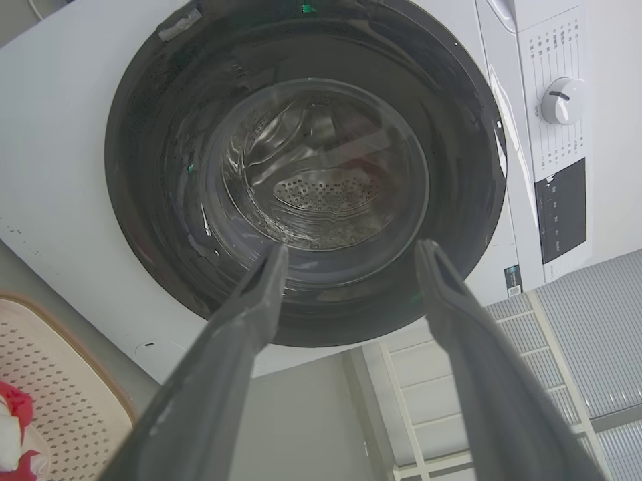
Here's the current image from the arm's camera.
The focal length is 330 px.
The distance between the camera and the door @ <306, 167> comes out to 49.2 cm.
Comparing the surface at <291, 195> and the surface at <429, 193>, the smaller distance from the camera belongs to the surface at <429, 193>.
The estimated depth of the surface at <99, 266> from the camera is 54.2 cm.
